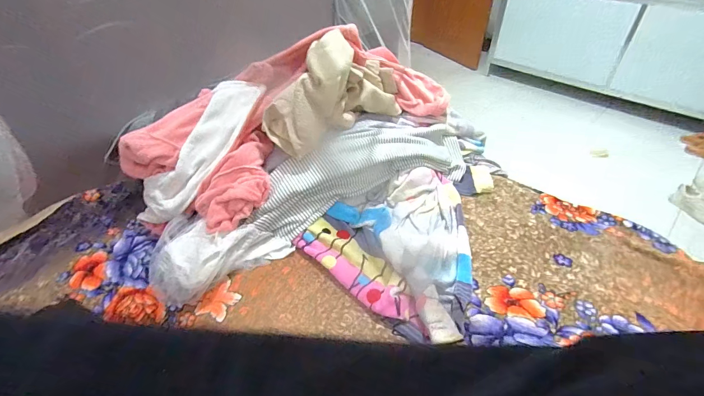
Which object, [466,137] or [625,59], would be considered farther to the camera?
[625,59]

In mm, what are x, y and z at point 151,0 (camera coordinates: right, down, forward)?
(-668, -655, 1114)

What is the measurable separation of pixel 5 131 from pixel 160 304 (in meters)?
0.473

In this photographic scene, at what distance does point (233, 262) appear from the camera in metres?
0.705

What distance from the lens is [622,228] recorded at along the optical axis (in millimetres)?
780

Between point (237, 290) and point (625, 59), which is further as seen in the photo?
point (625, 59)

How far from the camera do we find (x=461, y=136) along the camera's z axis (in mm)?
947

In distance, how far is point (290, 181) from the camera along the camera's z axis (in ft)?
2.522

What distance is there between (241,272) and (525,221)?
0.667 meters

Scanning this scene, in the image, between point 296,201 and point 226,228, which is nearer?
point 226,228

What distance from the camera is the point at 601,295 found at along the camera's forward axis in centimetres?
66.1

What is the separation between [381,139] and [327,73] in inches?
8.47

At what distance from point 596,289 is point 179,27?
4.889ft

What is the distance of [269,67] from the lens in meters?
0.803

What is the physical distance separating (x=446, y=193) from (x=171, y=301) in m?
0.670

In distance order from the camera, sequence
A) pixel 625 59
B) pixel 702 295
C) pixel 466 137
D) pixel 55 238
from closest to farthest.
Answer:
pixel 702 295 < pixel 55 238 < pixel 466 137 < pixel 625 59

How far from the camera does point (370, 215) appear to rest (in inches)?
31.84

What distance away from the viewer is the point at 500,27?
2479 millimetres

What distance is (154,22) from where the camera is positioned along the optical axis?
45.13 inches

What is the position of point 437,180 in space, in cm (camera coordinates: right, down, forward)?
(22.4, -4.5, 87.7)

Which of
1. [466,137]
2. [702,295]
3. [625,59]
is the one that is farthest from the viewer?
[625,59]

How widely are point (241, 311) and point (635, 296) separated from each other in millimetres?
774

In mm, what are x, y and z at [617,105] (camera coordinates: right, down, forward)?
(1775, -619, 2237)
